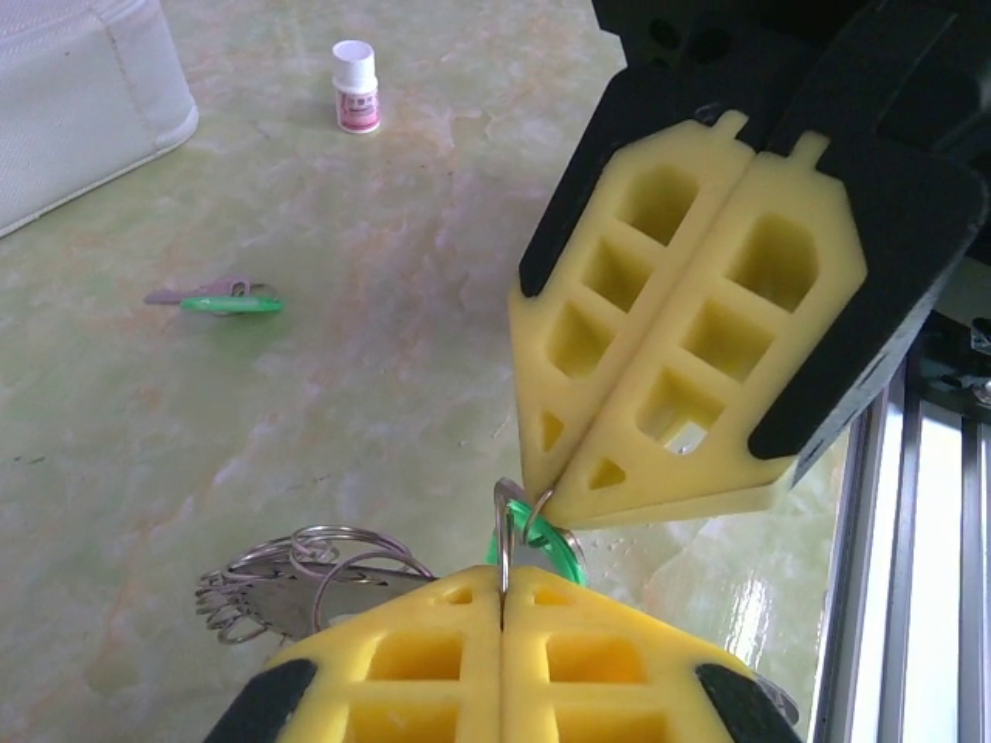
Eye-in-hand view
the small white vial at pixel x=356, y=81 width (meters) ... 0.026
